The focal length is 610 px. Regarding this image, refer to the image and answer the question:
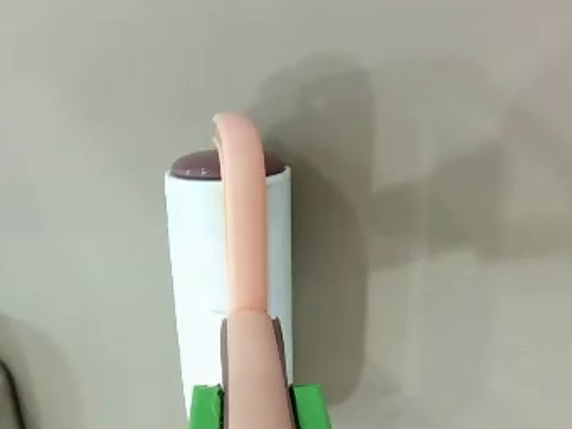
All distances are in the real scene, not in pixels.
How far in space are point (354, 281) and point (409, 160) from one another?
51 mm

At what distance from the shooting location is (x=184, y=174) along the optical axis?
0.199 m

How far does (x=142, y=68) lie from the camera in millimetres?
261

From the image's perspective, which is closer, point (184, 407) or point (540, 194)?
point (540, 194)

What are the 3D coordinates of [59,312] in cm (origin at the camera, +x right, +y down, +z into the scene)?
(-13.3, 5.6, 34.0)

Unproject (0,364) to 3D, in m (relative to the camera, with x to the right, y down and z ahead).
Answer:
(-0.205, 0.104, 0.396)

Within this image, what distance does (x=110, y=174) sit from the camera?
286 millimetres

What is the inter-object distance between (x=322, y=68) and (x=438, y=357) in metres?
0.111

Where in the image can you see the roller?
[216,254]

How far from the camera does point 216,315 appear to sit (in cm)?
19.9

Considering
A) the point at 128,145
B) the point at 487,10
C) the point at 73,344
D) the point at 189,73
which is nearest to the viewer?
the point at 487,10

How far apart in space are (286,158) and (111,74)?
3.99 inches

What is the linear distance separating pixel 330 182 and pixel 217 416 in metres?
0.111

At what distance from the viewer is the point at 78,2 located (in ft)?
0.901

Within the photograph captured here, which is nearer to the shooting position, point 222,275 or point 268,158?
point 222,275

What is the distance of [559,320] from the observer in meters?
0.184

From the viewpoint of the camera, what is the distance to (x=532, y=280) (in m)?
0.187

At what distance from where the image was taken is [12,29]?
0.309 meters
